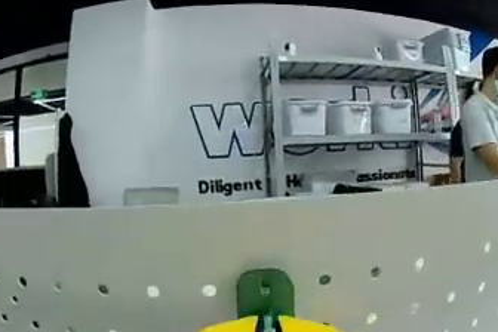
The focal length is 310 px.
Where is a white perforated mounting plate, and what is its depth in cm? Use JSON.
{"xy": [442, 288], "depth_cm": 14.2}
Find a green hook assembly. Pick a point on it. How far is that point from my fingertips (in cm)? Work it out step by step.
Where the fingertips would meet: pixel (259, 290), depth ≈ 12.4 cm
Green hook assembly: pixel (266, 294), depth ≈ 12.2 cm
Ahead = object depth − fingertip depth = 12.2 − 12.4 = -0.2 cm
Right of the fingertips ≈ 0.3 cm
Down from the fingertips ≈ 0.1 cm
Straight-line distance = √(ahead² + right² + down²) = √((-0.2)² + 0.3² + 0.1²) = 0.4 cm
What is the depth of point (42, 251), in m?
0.121
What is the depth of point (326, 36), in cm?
273.3
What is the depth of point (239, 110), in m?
2.668
